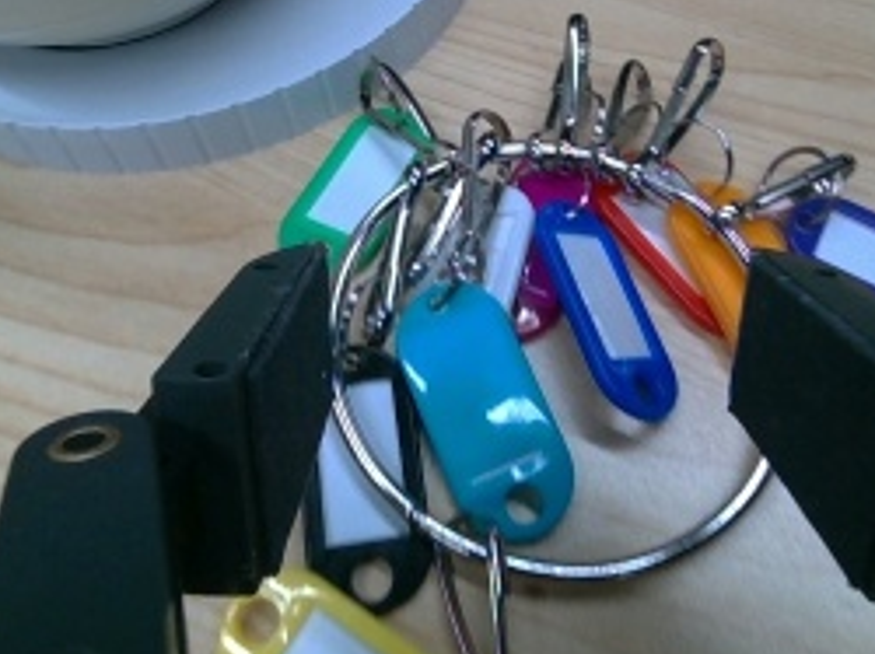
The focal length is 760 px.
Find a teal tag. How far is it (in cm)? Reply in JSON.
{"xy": [502, 449], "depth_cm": 13.2}
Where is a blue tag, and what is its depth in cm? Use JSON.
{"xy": [603, 306], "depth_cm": 14.4}
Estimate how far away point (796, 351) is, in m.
0.086
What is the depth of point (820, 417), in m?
0.082
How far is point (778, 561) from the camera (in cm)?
13.1
